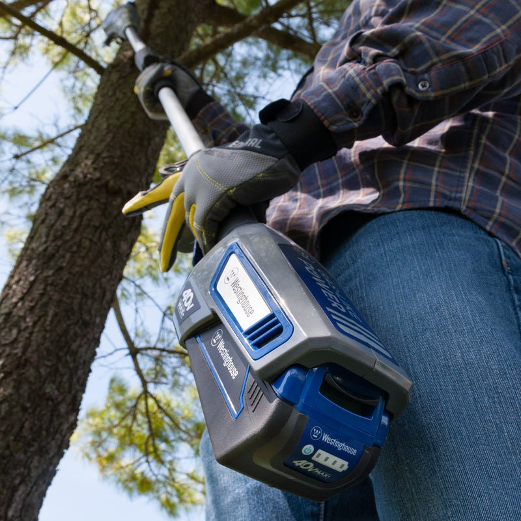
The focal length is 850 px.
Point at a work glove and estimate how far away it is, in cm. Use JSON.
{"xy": [236, 174], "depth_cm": 80.7}
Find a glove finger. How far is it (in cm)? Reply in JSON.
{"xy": [172, 232], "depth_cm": 90.2}
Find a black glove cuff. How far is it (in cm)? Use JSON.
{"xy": [299, 131], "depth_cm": 81.8}
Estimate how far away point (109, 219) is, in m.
1.209
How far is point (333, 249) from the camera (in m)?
0.867
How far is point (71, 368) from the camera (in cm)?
105.7
